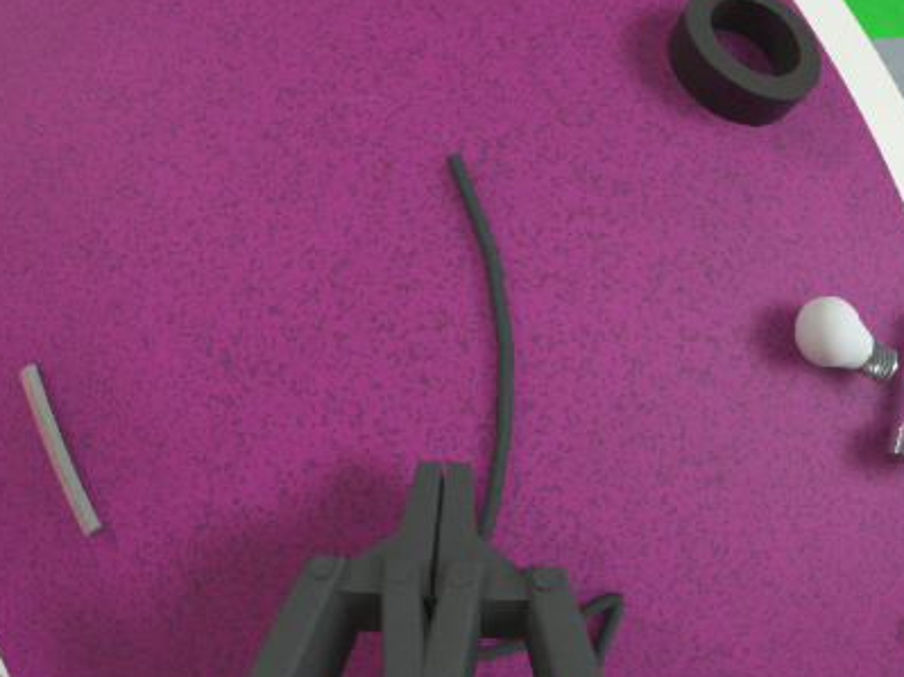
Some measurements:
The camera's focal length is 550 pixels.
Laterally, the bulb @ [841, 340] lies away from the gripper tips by 10.5 cm to the right.
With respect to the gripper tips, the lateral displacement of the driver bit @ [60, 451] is 12.7 cm to the left.
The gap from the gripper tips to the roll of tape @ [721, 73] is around 13.7 cm.
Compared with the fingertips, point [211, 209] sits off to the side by 7.6 cm to the left.
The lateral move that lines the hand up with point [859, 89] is 14.6 cm to the right.
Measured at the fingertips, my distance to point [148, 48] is 18.8 cm.
